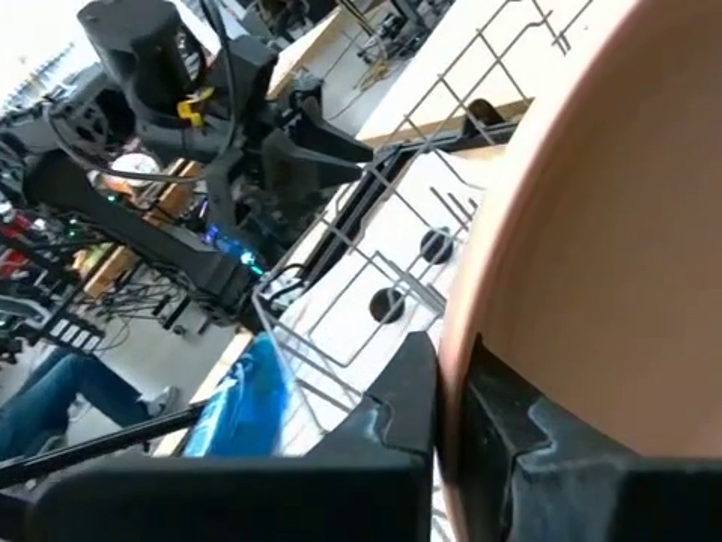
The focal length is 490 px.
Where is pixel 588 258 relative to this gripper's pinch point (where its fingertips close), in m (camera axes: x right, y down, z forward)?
(0.039, -0.021, 0.011)

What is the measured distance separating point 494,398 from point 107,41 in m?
0.410

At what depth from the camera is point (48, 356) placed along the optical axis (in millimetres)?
2403

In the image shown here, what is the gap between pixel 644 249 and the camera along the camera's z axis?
0.405ft

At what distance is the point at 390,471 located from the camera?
34 mm

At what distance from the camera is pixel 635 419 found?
13.8cm

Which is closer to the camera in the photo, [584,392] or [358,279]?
[584,392]

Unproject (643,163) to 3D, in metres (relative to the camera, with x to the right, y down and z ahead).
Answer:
(0.068, -0.026, 0.112)

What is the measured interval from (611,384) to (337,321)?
56.9cm

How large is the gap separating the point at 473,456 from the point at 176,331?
10.158ft

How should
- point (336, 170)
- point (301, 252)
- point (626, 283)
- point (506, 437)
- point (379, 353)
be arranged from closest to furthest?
point (506, 437), point (626, 283), point (336, 170), point (379, 353), point (301, 252)

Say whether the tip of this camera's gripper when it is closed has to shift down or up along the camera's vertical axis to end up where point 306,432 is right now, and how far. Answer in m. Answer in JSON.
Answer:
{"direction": "down", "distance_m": 0.175}

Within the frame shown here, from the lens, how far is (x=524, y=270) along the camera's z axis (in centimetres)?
11.0

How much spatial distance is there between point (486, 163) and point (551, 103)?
0.610m

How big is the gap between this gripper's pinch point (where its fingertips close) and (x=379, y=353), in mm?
479

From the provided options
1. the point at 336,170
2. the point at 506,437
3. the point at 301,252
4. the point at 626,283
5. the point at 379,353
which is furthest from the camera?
the point at 301,252

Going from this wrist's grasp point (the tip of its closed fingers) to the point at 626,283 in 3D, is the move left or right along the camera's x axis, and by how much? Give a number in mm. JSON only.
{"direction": "right", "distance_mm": 53}

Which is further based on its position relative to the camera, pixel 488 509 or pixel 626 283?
pixel 626 283

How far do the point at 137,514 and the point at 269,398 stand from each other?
24.99 inches

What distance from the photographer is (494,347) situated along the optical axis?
110 mm

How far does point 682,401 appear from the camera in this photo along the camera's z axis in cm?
14.4

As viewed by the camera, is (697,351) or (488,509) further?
(697,351)

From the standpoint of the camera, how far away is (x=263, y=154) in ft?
1.302

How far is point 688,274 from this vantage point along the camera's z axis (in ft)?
0.432

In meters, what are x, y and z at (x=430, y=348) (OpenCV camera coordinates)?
(0.013, 0.014, 0.091)

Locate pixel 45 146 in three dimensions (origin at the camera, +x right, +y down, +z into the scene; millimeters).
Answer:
(-348, -138, 563)

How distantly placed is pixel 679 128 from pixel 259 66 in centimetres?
34.6
